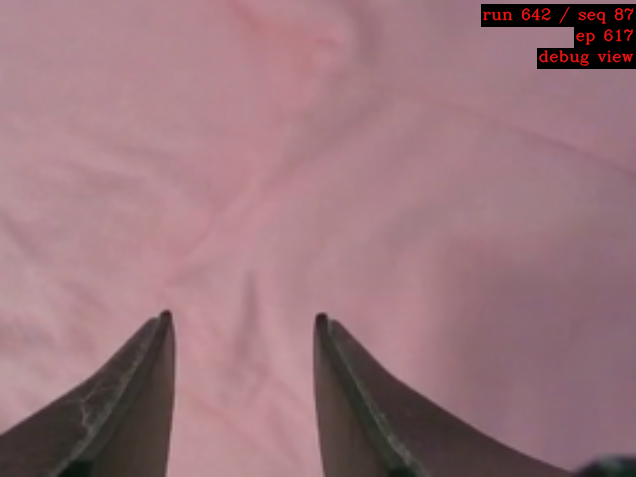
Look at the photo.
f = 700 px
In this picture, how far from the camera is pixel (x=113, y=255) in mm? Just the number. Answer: 235
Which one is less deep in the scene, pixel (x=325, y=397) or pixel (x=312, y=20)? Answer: pixel (x=325, y=397)
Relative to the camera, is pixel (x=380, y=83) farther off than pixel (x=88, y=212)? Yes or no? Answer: no
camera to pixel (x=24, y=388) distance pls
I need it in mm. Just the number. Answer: 259
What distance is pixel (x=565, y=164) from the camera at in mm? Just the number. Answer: 191
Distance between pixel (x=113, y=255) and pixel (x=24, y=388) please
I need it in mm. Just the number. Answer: 71
